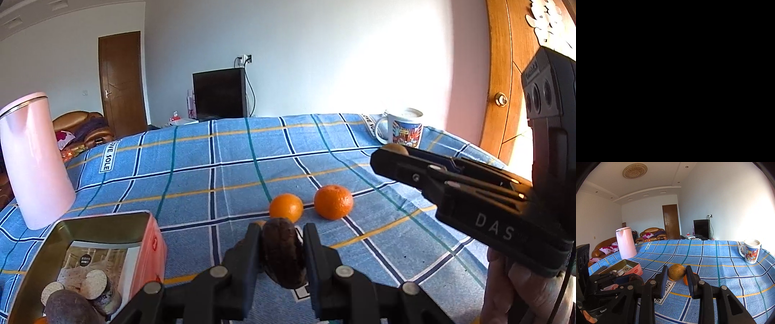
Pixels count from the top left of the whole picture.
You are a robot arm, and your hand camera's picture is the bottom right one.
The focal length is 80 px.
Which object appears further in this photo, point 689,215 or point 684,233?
point 684,233

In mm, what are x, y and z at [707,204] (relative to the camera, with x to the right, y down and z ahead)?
(751, -1042, 1520)

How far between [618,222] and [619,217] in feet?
1.195

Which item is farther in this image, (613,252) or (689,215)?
(689,215)

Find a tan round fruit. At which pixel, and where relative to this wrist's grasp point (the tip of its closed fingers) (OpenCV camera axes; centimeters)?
(676,272), offset (-0.1, -0.1, -2.1)

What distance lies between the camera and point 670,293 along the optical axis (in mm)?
187

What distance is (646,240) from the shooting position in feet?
10.202

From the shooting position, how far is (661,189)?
2955 millimetres

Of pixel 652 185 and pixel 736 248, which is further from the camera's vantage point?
pixel 652 185

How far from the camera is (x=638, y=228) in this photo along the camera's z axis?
13.031 feet

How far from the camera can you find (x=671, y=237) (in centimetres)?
460.5

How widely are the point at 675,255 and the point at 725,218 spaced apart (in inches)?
50.19

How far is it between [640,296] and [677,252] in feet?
1.233

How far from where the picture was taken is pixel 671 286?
0.704 feet

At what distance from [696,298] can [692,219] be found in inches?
112.02

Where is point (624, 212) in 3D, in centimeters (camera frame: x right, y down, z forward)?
(-312.8, -211.1, 350.9)

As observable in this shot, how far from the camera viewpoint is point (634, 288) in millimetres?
65

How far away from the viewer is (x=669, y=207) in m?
4.101
